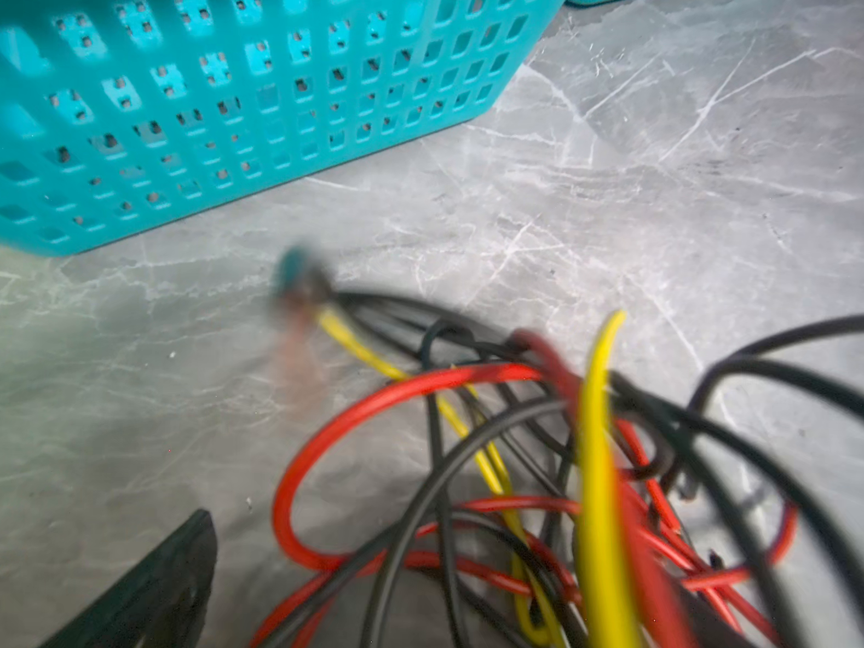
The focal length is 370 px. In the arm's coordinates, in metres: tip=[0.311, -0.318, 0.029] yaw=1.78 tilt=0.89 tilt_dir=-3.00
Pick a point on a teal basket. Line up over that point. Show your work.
Teal basket: pixel (78, 121)
Where the gripper would land: (394, 526)
Gap right in the picture ≈ -0.077 m
Gap up in the picture ≈ 0.082 m
Picture right, in the arm's axes = (cos(yaw), sin(yaw)) = (cos(1.78), sin(1.78)) = (-0.208, 0.978)
Picture up, in the arm's axes = (-sin(yaw), cos(yaw)) = (-0.978, -0.208)
Move = gap right × picture right + gap up × picture up = -0.077 × (-0.208, 0.978) + 0.082 × (-0.978, -0.208) = (-0.064, -0.092) m
New position = tip + move = (0.311, -0.318) + (-0.064, -0.092) = (0.247, -0.410) m
Distance to move = √((-0.064)² + (-0.092)²) = 0.112 m
Lined up already (within 0.02 m)? 0.112 ≥ 0.02, so no
